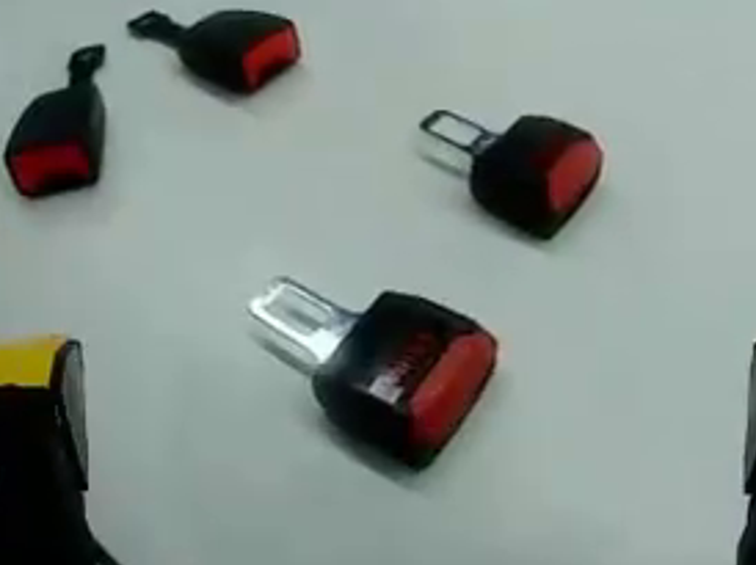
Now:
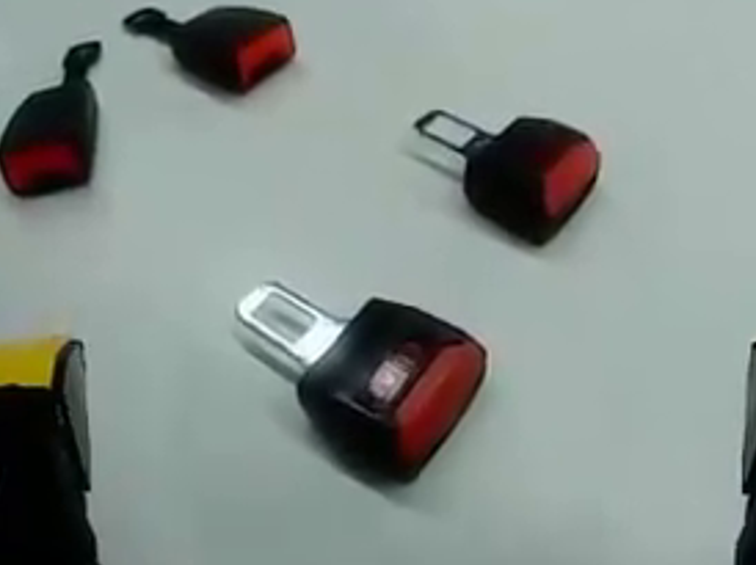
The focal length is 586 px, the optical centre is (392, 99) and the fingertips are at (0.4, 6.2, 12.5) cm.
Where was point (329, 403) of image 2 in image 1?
[344, 395]
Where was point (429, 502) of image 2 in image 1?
[441, 493]
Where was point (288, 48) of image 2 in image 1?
[293, 51]
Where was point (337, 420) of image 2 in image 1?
[352, 411]
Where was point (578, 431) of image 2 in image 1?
[584, 419]
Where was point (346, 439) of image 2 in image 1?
[360, 430]
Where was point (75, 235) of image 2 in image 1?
[85, 234]
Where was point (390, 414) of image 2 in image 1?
[404, 405]
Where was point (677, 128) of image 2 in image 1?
[675, 127]
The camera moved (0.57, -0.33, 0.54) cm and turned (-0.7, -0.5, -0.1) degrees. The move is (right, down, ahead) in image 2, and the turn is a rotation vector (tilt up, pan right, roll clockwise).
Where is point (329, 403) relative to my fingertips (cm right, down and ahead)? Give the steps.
Match in image 1: (344, 395)
Lens distortion: too large to triangulate
Estimated depth ≈ 16.2 cm
Right of the camera ≈ -1.9 cm
Down from the camera ≈ 9.4 cm
Offset = (right, down, depth) - fingertips = (-1.9, 9.4, 16.2) - (0.4, 6.2, 12.5) = (-2.3, 3.2, 3.7) cm
Between the fingers? no
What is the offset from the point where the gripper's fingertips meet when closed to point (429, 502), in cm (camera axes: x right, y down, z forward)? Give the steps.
Match in image 1: (441, 493)
Lens distortion: too large to triangulate
Estimated depth ≈ 15.4 cm
Right of the camera ≈ 1.2 cm
Down from the camera ≈ 12.9 cm
Offset = (right, down, depth) - fingertips = (1.2, 12.9, 15.4) - (0.4, 6.2, 12.5) = (0.8, 6.7, 2.9) cm
Between the fingers? no
